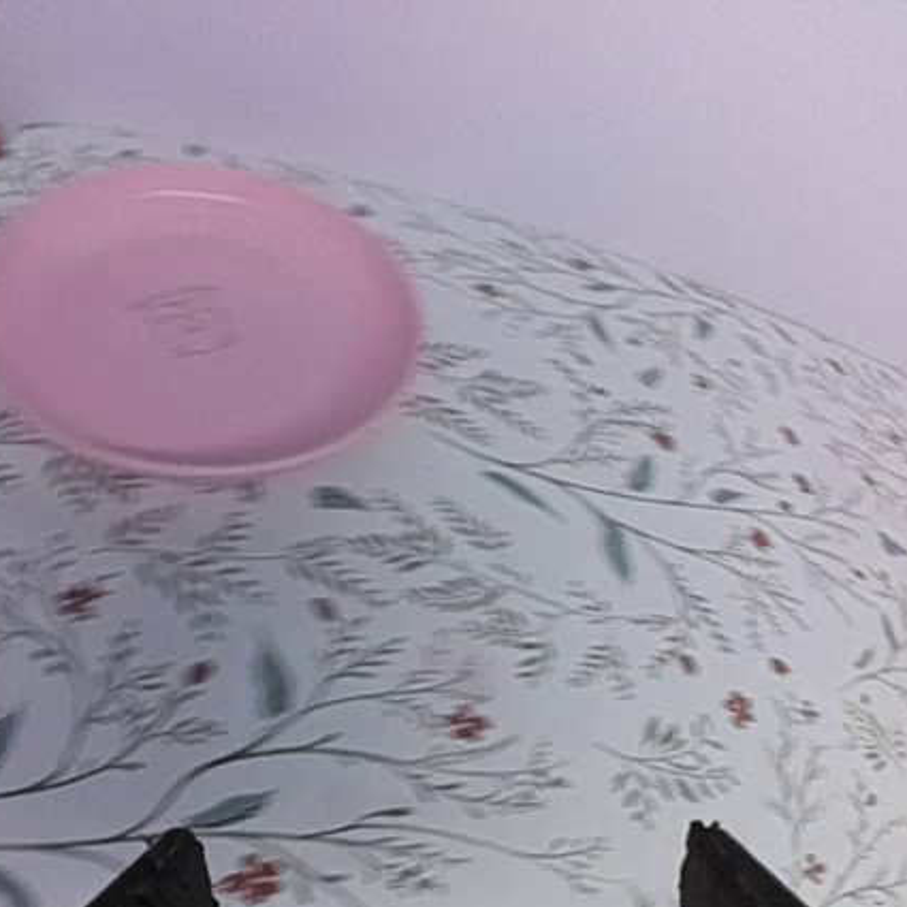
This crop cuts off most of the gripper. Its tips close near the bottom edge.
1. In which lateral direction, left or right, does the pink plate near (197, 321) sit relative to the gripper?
left
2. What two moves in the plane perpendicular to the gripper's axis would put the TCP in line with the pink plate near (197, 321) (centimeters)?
left by 11.0, then up by 2.9
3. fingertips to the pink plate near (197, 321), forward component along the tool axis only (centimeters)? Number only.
24.3
